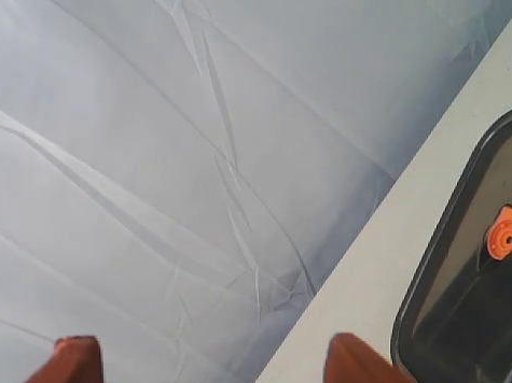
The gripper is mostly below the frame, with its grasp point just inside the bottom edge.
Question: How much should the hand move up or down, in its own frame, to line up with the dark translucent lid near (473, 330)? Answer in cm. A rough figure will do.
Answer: 13 centimetres down

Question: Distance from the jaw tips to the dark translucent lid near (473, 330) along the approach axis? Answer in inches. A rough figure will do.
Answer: 9 inches

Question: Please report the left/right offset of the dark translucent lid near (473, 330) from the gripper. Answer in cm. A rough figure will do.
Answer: 19 centimetres right

